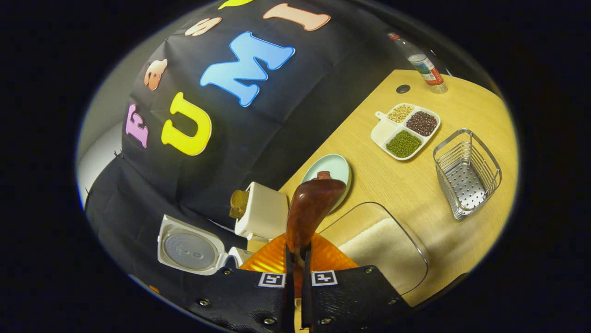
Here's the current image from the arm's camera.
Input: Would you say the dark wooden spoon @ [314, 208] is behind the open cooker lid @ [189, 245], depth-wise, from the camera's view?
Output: No.
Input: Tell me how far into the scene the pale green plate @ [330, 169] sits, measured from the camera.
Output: 45.5 cm.
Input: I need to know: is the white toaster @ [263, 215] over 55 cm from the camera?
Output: No.
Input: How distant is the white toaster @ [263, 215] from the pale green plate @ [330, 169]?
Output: 26.0 cm.
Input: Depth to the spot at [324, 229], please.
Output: 34.6 cm.
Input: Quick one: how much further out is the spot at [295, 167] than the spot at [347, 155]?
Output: 25.3 cm.
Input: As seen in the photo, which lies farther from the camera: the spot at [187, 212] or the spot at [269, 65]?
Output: The spot at [187, 212].
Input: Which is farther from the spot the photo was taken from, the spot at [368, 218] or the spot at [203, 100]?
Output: The spot at [203, 100].
